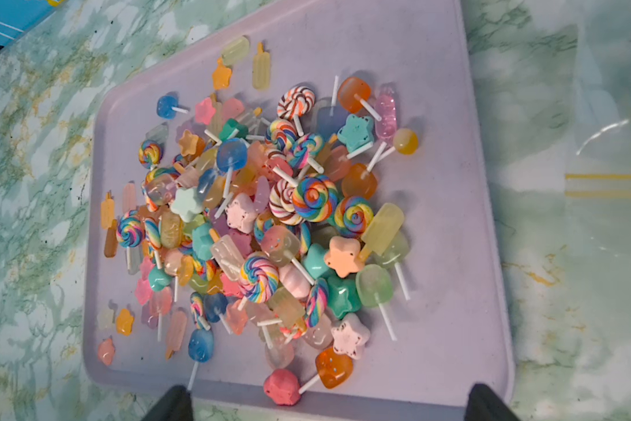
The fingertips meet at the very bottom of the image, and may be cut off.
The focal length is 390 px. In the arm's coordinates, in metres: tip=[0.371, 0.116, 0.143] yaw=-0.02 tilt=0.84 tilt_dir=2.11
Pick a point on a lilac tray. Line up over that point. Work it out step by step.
Lilac tray: pixel (371, 21)
Where the gripper would land: (444, 339)
Error right in the picture ~ -0.035 m
Error up in the picture ~ 0.184 m
Picture right, in the arm's axes = (cos(yaw), sin(yaw)) = (cos(-0.02), sin(-0.02)) = (1.000, -0.020)
Picture up, in the arm's axes = (-sin(yaw), cos(yaw)) = (0.020, 1.000)
Move = error right * picture right + error up * picture up = -0.035 * (1.000, -0.020) + 0.184 * (0.020, 1.000) = (-0.031, 0.185) m
Target = tip + move = (0.371, 0.116) + (-0.031, 0.185) = (0.340, 0.301) m
Length of the move = sqrt((-0.031)**2 + 0.185**2) = 0.188 m
Lined up to begin with (within 0.02 m)? 0.188 >= 0.02, so no
